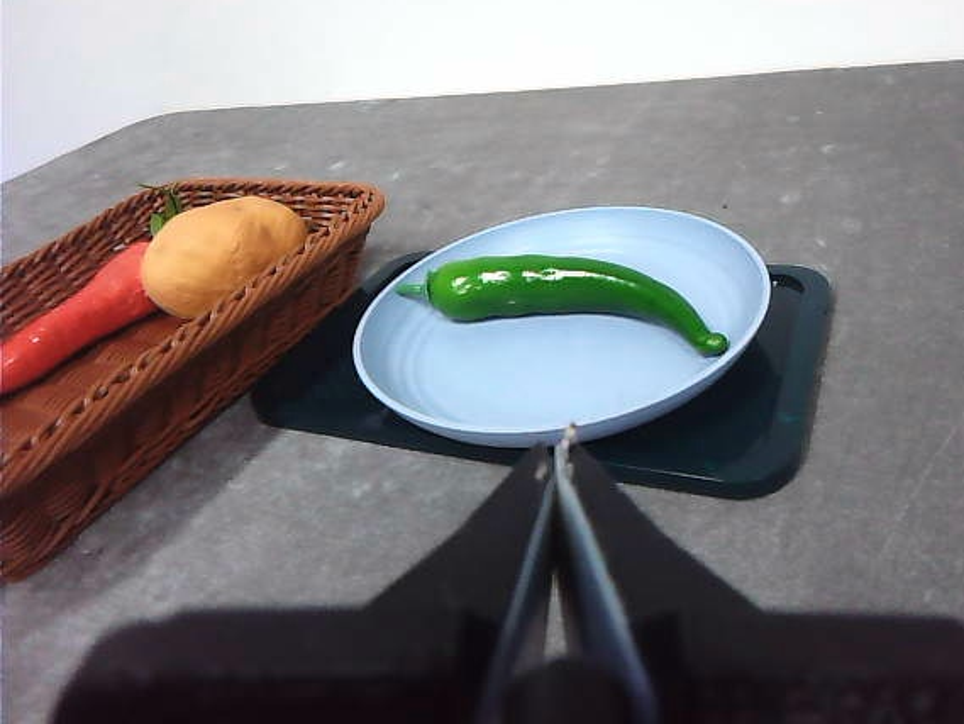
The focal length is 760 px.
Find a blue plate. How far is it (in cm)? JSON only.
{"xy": [495, 384], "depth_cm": 35.9}
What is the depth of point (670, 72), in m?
0.733
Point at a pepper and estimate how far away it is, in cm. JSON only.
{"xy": [487, 287], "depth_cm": 38.8}
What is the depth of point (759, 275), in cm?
34.9
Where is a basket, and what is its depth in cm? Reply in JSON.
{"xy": [104, 419], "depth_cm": 29.2}
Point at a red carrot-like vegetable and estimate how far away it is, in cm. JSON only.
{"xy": [110, 300], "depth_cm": 42.0}
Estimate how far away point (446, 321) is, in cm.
40.3
